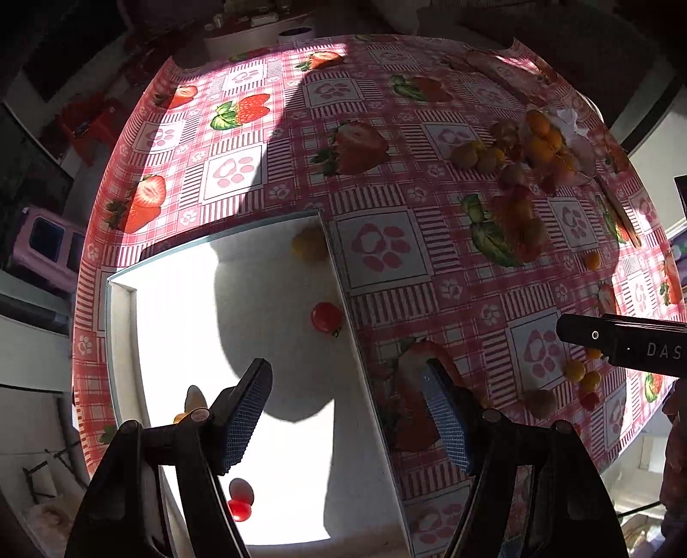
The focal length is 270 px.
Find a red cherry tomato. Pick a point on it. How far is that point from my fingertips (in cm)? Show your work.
Where the fingertips would meet: at (345, 361), depth ≈ 13.1 cm
Red cherry tomato: at (325, 316), depth ≈ 18.2 cm
Forward = object depth − fingertip depth = 18.2 − 13.1 = 5.1 cm
Right of the fingertips ≈ -1.4 cm
Down from the fingertips ≈ -1.8 cm
Straight-line distance = √(forward² + right² + down²) = √(5.1² + (-1.4)² + (-1.8)²) = 5.6 cm
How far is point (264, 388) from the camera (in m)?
0.104
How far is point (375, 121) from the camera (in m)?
0.261
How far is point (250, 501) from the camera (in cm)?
15.1
